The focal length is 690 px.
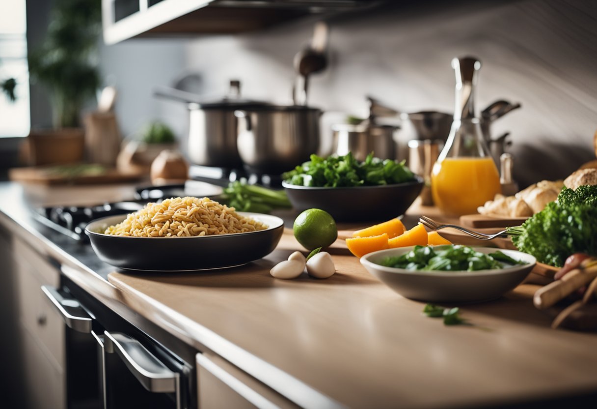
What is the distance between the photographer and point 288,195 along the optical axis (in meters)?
1.49

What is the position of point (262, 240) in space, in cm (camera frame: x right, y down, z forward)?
(-6, 6, 115)

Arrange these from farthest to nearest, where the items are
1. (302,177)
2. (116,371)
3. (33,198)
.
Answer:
(33,198)
(302,177)
(116,371)

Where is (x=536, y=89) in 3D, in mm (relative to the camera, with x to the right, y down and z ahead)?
(575, -278, 1658)

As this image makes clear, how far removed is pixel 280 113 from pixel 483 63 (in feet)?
1.95

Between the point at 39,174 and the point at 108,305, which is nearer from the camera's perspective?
the point at 108,305

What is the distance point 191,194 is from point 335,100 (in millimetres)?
883

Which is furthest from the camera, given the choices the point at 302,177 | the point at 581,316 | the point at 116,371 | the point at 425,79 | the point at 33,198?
the point at 33,198

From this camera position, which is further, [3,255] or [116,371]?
[3,255]

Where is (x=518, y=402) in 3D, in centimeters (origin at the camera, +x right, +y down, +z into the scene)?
(19, 17, 58)

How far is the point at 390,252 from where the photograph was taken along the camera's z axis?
962 mm

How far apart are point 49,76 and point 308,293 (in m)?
3.23

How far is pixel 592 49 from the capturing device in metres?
1.49

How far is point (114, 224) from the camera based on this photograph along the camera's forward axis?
1.32m

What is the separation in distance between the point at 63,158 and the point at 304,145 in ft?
6.24

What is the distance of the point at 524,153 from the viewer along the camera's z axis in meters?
1.72

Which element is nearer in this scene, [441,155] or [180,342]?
[180,342]

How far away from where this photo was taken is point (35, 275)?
5.92 ft

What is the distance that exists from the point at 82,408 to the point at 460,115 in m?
1.04

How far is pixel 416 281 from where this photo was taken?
0.84 m

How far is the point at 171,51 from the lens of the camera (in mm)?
3865

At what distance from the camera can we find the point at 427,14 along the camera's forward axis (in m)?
2.00

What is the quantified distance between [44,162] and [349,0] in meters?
2.00
